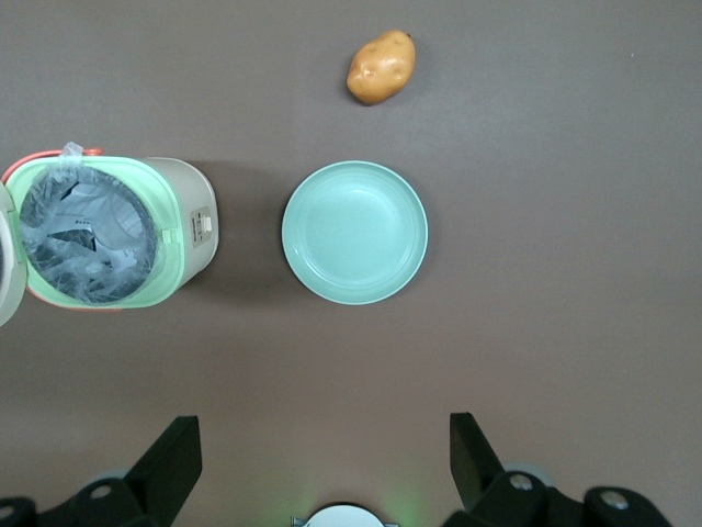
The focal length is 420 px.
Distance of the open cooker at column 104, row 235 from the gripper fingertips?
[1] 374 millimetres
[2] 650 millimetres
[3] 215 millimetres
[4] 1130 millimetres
[1] 374 millimetres

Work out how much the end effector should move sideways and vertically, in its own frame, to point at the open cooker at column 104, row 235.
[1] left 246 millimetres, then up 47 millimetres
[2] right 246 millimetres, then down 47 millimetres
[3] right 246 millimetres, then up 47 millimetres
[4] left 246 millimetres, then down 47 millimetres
[1] left 246 millimetres, then up 47 millimetres

